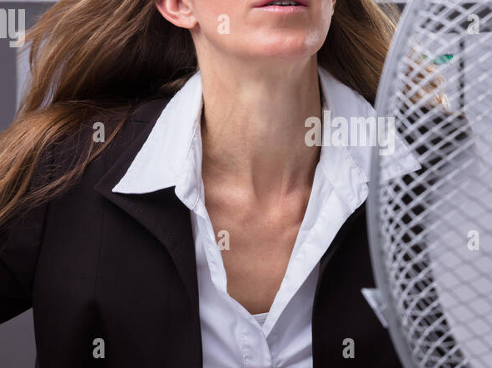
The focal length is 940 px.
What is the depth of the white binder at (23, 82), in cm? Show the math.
Edge pixels: (18, 46), (18, 110)
Actual span ≈ 11.5 cm
Span in pixels = 110 - 46 = 64 px
Depth = focal length · actual span / span in pixels = 940 · 11.5 / 64 = 168.9 cm
